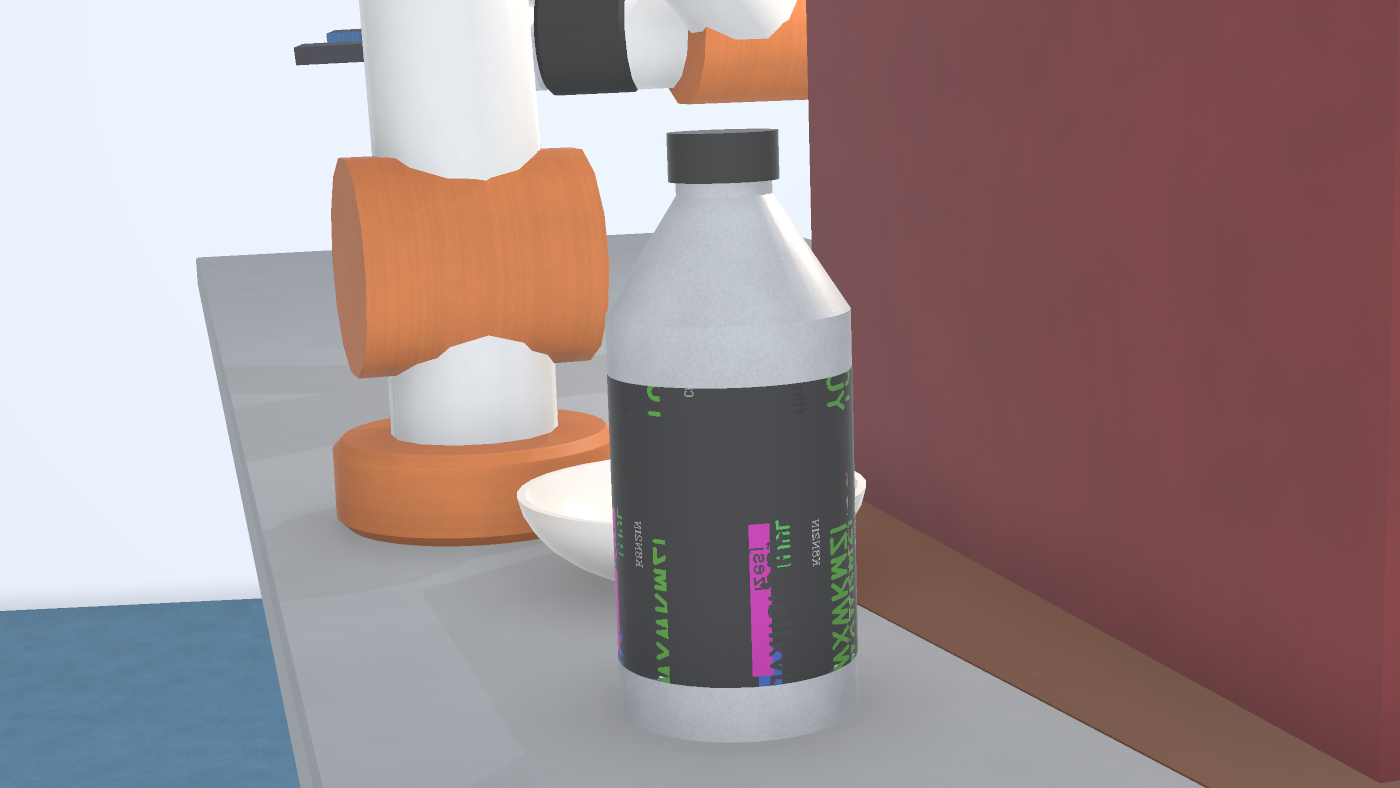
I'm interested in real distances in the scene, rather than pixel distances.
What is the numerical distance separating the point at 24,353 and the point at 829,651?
3.38 metres

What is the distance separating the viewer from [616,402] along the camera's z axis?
21.15 inches

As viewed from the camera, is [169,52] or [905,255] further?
[169,52]

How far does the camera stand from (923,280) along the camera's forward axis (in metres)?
0.74

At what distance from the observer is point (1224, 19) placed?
0.53m

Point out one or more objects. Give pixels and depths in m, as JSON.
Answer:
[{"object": "bottle", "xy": [732, 461], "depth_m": 0.520}]

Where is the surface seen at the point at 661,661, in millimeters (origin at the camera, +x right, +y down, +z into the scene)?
(-10, 71, 536)

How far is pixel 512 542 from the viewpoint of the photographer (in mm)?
764

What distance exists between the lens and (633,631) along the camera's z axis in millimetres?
543

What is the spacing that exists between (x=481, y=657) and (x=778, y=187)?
313.6cm

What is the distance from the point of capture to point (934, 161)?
0.72m

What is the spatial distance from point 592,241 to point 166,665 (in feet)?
9.10

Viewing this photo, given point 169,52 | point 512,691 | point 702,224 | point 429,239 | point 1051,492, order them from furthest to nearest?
point 169,52
point 429,239
point 1051,492
point 512,691
point 702,224

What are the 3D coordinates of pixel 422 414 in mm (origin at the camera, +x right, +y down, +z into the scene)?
(-107, 8, 777)

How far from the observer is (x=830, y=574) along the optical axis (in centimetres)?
53.6

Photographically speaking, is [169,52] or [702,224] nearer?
[702,224]

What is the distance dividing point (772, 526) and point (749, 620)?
26 millimetres

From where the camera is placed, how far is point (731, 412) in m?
0.52
